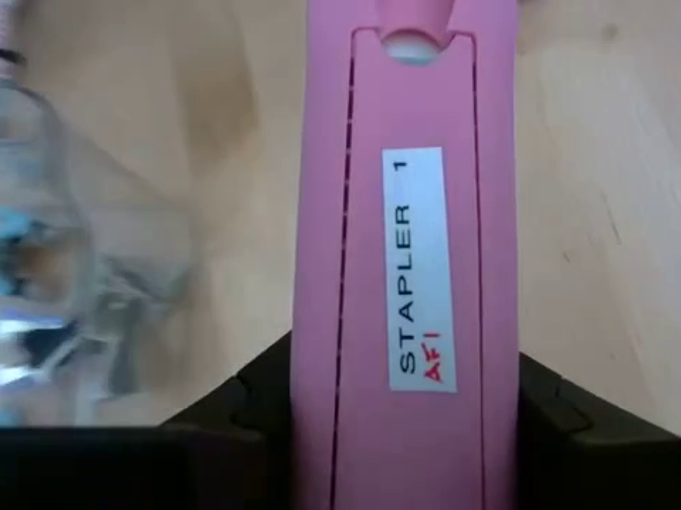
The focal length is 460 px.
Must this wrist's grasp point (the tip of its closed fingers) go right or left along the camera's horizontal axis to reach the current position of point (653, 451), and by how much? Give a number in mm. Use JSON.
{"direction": "right", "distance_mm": 20}

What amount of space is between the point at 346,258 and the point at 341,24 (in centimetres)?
4.0

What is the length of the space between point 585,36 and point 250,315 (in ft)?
0.720

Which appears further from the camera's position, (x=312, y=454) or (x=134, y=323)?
(x=134, y=323)

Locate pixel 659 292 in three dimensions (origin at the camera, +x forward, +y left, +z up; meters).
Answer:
(0.198, -0.138, -0.016)

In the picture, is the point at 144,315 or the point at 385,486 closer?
the point at 385,486

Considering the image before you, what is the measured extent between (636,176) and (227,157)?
8.14 inches

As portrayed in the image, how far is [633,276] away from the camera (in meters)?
0.202

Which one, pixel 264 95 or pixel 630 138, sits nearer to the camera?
pixel 630 138

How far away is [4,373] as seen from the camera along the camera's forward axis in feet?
0.800

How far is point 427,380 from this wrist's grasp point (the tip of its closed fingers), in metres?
0.044

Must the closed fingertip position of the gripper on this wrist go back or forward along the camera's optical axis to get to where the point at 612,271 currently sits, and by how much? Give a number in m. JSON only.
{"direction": "forward", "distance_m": 0.095}

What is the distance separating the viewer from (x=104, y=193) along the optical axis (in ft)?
0.901

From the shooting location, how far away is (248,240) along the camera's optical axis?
248mm

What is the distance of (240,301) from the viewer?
242 millimetres

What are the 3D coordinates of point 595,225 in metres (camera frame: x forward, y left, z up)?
(0.209, -0.116, 0.013)

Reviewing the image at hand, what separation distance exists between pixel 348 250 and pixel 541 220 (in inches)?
6.80

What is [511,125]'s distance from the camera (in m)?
0.072

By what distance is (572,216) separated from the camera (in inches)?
8.37

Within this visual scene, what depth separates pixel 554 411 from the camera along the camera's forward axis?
0.063 m

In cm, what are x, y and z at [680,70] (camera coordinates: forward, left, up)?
(21.4, -15.9, 8.7)

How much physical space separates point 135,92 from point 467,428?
11.52 inches

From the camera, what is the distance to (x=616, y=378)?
19.6cm

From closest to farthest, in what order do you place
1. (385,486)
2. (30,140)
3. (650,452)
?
(650,452)
(385,486)
(30,140)

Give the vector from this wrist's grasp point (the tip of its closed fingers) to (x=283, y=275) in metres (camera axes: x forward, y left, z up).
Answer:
(0.130, 0.040, 0.009)

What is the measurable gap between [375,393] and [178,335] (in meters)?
0.203

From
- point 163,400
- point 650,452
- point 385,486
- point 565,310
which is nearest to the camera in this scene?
point 650,452
